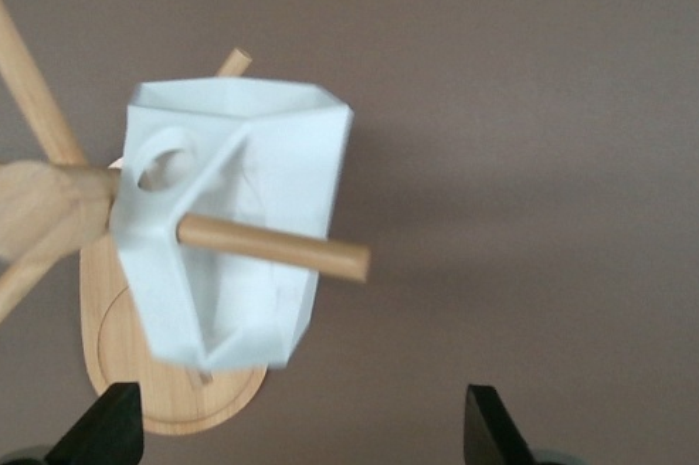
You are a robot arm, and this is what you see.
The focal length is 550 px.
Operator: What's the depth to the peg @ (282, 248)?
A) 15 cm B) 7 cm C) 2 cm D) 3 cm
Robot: A
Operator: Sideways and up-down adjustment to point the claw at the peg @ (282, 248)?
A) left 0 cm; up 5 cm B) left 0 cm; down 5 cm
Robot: A
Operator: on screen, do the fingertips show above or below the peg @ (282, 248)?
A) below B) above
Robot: A
